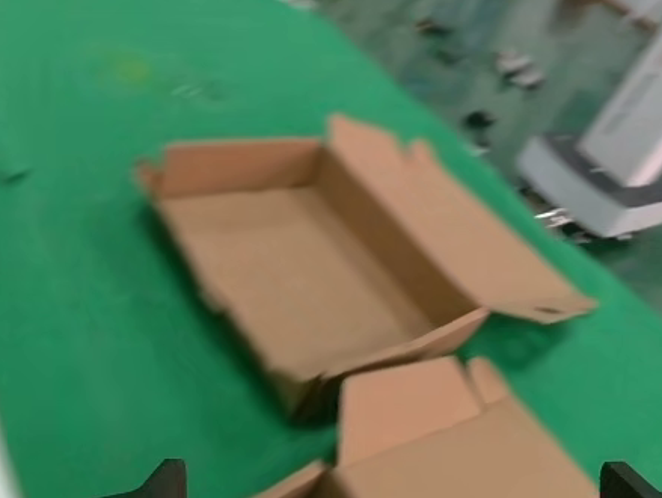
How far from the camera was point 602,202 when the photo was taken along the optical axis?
7.365 ft

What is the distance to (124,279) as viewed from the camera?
0.447 metres

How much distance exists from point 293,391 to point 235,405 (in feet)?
0.148

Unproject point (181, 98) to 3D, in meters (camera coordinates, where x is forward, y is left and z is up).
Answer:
(0.671, 0.169, 0.171)

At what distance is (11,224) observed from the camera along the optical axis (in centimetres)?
44.1

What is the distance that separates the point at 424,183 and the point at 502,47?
13.853 ft

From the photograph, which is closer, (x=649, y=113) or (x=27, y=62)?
(x=27, y=62)

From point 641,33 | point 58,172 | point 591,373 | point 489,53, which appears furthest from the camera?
point 641,33

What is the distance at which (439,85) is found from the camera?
3398 millimetres

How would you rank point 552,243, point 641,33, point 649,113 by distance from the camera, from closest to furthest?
point 552,243, point 649,113, point 641,33

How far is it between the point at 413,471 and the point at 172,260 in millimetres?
247

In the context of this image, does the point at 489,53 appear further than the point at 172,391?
Yes

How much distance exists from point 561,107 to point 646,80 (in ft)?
5.483

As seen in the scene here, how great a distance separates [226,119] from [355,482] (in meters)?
0.459

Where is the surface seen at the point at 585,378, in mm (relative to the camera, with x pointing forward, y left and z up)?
(558, -243, -123)

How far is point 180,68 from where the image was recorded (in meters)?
0.724

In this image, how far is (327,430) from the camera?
0.412 metres

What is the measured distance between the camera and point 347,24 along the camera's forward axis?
362.1cm

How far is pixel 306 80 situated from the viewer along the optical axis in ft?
2.723

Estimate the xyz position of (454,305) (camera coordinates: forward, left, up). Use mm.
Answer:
(512, -107, -49)

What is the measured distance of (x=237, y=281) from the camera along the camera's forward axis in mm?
486

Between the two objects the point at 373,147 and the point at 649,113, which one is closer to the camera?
the point at 373,147

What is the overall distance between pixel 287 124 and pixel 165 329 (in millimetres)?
362
